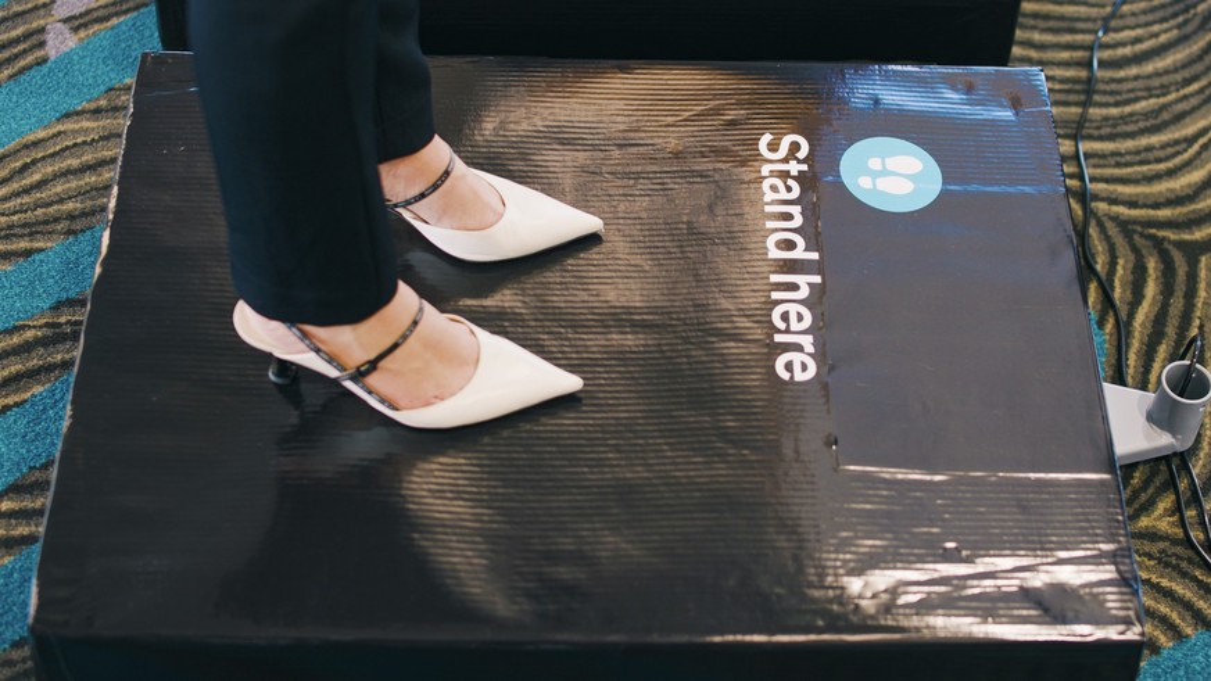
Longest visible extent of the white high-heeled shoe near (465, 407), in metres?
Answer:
about 0.26 m
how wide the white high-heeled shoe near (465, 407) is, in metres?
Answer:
about 0.09 m
